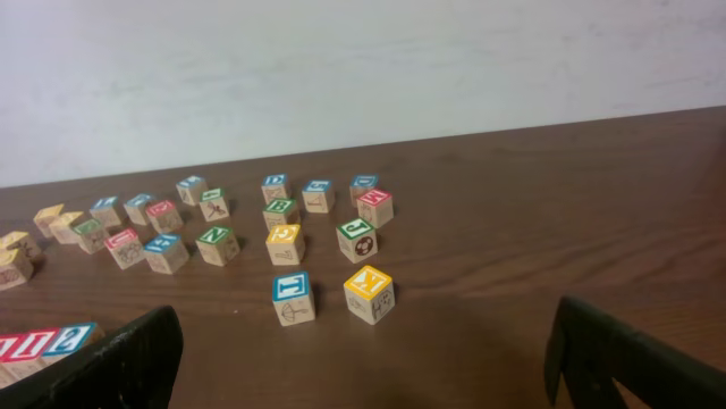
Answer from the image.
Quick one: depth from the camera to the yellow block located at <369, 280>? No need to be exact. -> roughly 30 cm
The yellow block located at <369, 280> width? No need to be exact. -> roughly 3 cm
